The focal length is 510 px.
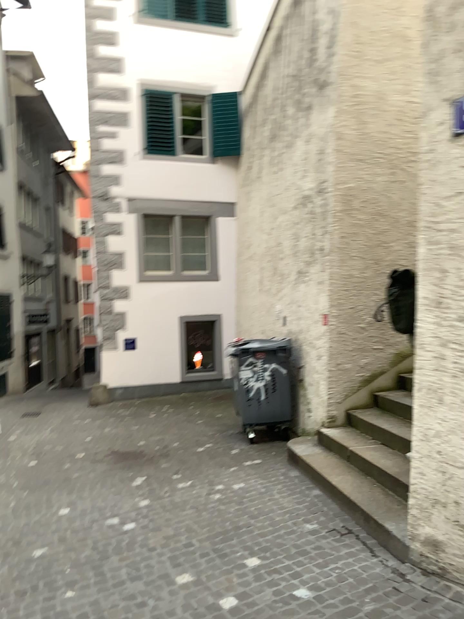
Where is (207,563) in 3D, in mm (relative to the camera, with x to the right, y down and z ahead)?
(-170, 1730, 3477)

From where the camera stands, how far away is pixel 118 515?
14.6ft

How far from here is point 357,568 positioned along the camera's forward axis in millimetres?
3223

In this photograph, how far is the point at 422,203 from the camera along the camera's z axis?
3145mm

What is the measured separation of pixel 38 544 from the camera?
4.05 metres

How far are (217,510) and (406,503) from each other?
5.09 feet

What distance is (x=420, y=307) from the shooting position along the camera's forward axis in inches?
124

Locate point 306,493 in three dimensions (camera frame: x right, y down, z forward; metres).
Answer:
(0.66, 1.65, 4.58)

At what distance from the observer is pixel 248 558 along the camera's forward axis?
11.4 feet

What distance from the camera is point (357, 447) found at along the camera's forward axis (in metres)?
4.89

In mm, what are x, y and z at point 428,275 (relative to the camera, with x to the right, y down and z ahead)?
(1181, -194, 3115)

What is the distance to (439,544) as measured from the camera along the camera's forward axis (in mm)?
2975

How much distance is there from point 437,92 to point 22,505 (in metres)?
4.93

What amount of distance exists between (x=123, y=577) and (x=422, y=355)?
243 cm

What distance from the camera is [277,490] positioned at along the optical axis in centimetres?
468
